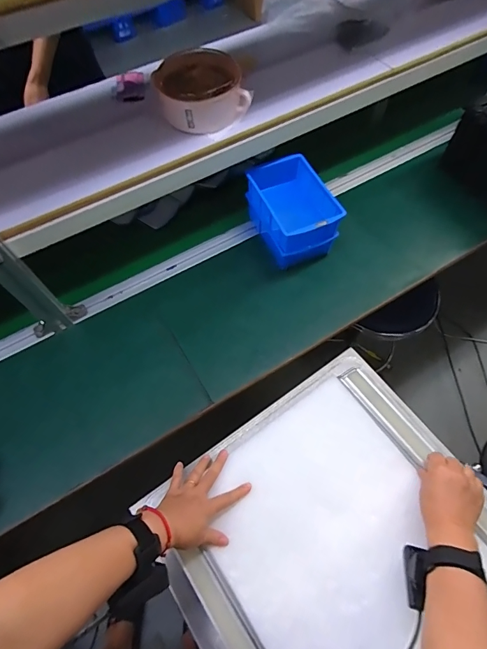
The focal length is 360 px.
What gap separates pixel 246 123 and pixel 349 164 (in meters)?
0.448

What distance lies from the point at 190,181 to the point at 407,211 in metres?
0.528

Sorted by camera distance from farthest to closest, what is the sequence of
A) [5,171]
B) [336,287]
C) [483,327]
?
[483,327]
[336,287]
[5,171]

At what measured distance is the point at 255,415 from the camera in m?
0.668

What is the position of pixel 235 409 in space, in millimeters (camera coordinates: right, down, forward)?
(-14, 153, 657)

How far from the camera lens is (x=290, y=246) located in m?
0.715

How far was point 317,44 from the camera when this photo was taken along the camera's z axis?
75.2 centimetres

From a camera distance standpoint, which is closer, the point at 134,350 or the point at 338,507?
the point at 338,507

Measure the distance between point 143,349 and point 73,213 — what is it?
0.276 meters

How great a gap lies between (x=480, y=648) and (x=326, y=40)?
986mm

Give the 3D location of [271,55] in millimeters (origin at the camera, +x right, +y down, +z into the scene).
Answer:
(57, -542, 736)

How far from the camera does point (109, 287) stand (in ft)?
2.586

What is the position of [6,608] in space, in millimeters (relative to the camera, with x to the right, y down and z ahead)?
(-201, 241, 309)

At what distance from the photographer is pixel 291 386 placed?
686 millimetres

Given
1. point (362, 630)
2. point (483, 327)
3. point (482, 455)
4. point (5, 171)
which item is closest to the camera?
point (362, 630)

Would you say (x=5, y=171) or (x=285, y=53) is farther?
(x=285, y=53)

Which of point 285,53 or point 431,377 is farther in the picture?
point 431,377

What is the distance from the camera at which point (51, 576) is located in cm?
35.0

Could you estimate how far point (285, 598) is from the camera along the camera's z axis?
52.0cm

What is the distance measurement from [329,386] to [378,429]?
0.107m

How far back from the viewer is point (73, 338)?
0.718 metres

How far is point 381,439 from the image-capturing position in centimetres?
60.9

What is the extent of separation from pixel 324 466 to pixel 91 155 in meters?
0.703
